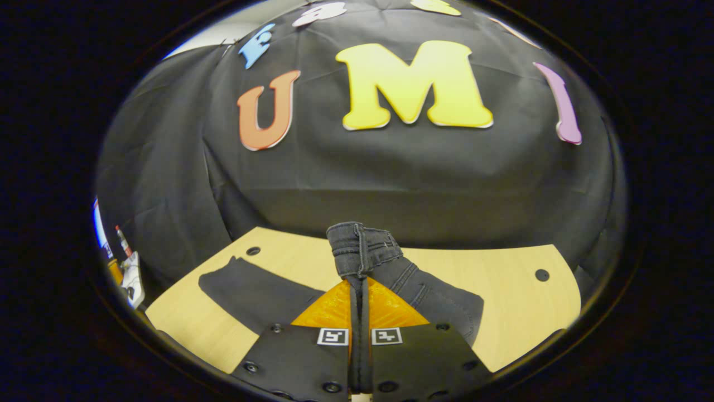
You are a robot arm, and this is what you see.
i need the depth for the point at x=315, y=166
In inches, please.
20.7 inches.
i need the depth for the point at x=263, y=220
In inches, please.
27.4 inches.
i need the depth for the point at x=367, y=79
In inches, please.
14.5 inches.
i need the depth for the point at x=475, y=265
In inches, please.
15.5 inches.
i need the depth for the point at x=394, y=334
In inches, please.
2.3 inches.
i need the depth for the point at x=307, y=79
In inches, please.
16.8 inches.
Tell me how far it is between the point at x=367, y=79 and the point at x=315, y=166. In inches, please.
13.1 inches.
